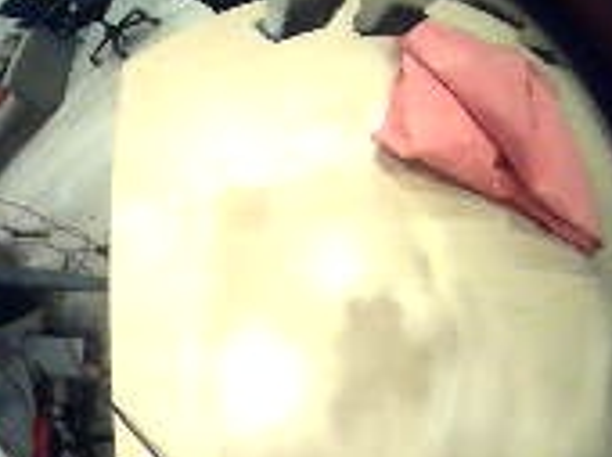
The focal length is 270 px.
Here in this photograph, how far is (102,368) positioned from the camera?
3.248 ft

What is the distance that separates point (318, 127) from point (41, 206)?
2437mm

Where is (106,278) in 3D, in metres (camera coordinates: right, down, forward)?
(-0.892, 0.169, 1.011)

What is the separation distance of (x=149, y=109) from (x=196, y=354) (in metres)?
0.40

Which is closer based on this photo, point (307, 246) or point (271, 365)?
point (271, 365)

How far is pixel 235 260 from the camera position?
0.30m

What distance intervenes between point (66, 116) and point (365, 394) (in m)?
2.90

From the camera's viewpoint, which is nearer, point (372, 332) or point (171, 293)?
point (372, 332)

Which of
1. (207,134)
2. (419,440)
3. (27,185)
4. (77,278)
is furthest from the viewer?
(27,185)

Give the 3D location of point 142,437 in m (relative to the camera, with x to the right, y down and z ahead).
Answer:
(-0.202, 0.272, 0.236)

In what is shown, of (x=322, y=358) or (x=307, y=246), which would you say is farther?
(x=307, y=246)

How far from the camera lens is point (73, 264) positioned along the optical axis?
4.224ft

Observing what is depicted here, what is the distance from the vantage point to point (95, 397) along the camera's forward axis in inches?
36.90

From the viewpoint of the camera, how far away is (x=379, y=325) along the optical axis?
0.846ft

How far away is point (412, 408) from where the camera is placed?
0.23m

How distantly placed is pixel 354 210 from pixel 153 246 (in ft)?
0.82

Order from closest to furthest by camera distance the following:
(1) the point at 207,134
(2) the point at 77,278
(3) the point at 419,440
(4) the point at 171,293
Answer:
(3) the point at 419,440, (4) the point at 171,293, (1) the point at 207,134, (2) the point at 77,278

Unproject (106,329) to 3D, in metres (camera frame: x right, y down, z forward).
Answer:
(-1.009, 0.461, 1.066)

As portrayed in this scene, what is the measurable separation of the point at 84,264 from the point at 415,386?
175.0 centimetres

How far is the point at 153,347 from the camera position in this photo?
281mm

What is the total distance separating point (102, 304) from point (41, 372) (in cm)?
52.4

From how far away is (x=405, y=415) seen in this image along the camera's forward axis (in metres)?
0.23

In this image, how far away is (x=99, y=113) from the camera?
5.621 ft
